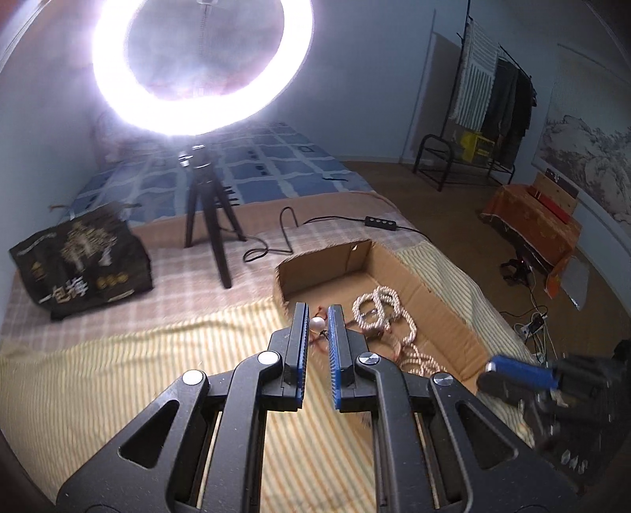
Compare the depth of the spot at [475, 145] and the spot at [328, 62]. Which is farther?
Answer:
the spot at [475, 145]
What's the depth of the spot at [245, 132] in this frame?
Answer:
approx. 108.6 centimeters
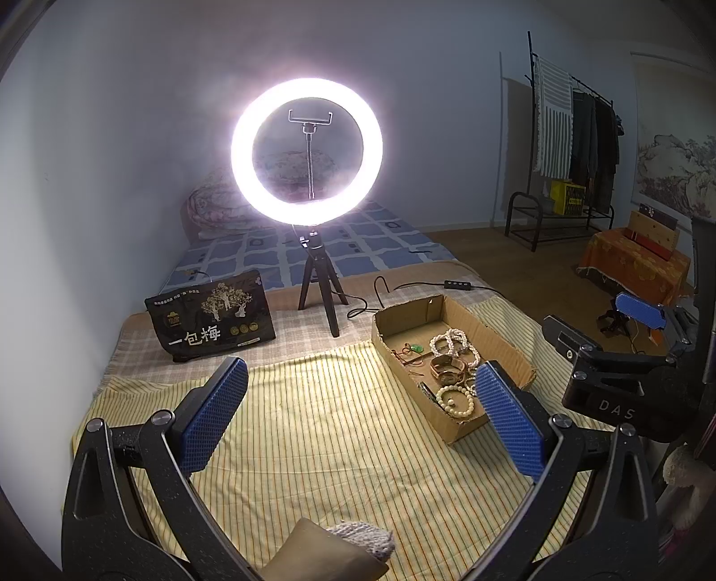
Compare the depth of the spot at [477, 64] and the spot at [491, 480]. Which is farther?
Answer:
the spot at [477, 64]
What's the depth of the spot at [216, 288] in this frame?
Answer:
approx. 44.6 centimeters
